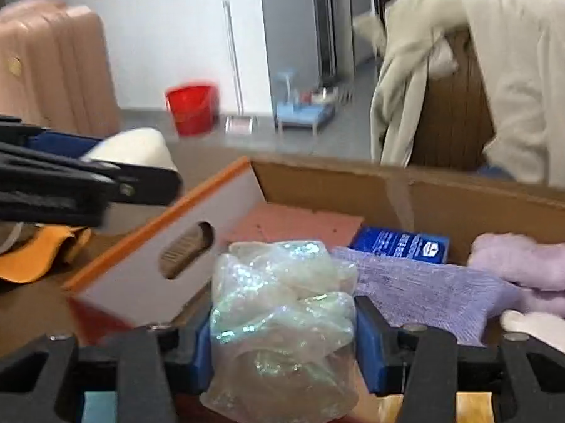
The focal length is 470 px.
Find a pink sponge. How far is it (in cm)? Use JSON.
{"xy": [300, 227], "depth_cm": 39.1}
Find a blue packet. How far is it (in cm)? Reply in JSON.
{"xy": [403, 242], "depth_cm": 36.4}
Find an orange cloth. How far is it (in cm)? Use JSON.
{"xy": [20, 257], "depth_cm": 42.9}
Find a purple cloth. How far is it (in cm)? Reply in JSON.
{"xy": [423, 296], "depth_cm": 28.7}
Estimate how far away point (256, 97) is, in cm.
295.5
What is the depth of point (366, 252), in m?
0.331
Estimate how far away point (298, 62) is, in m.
3.213
